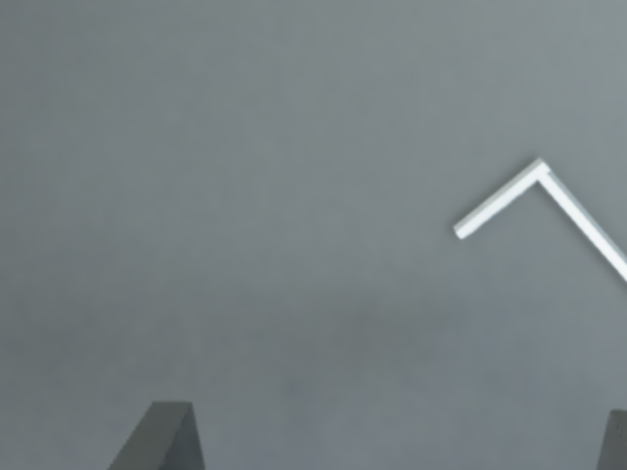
Pixel (112, 173) has a depth from the camera of 185 mm.
Of the two, the hex key seen at (595, 238) and pixel (215, 149), the one nearest the camera is the hex key seen at (595, 238).
Of pixel (307, 97) and pixel (228, 438), the lower depth value goes to pixel (307, 97).
